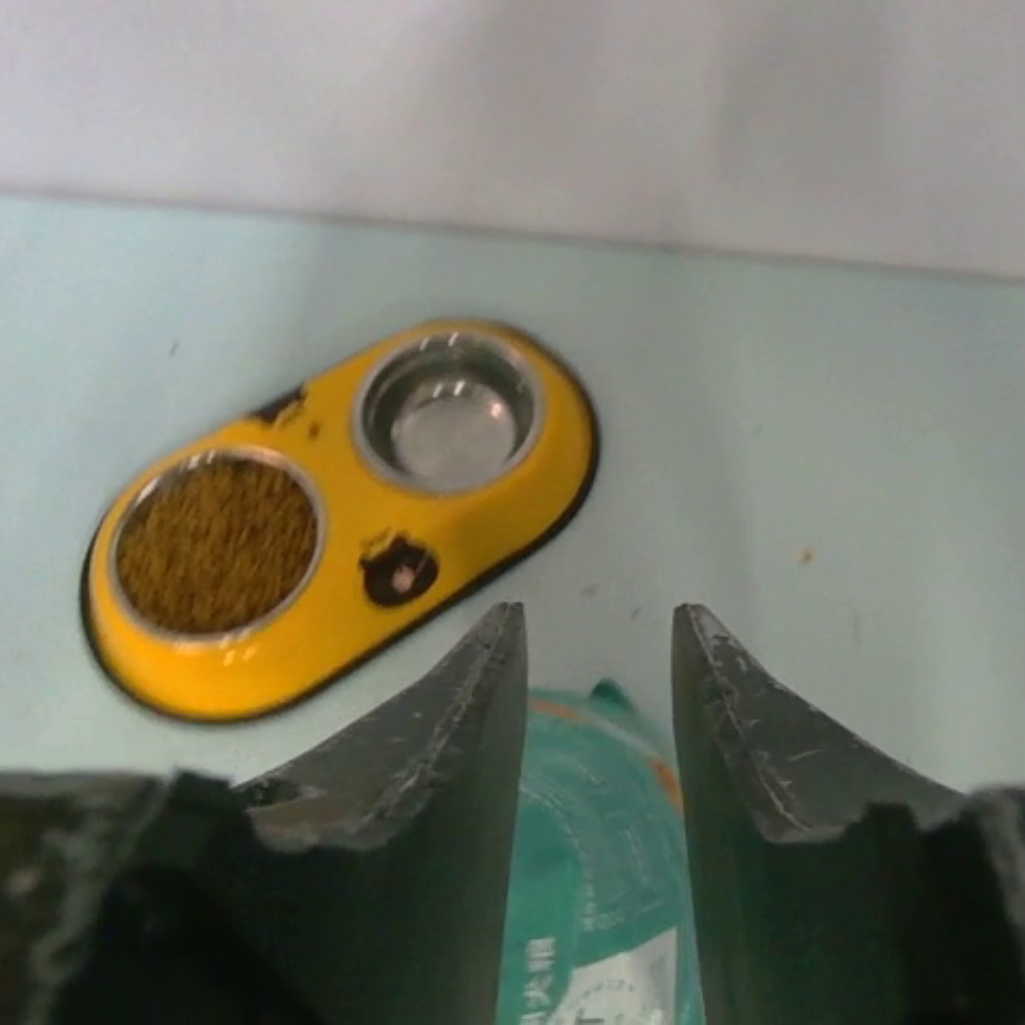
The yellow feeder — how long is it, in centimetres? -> 37.0
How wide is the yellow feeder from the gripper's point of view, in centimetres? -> 18.6
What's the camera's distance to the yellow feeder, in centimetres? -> 67.1
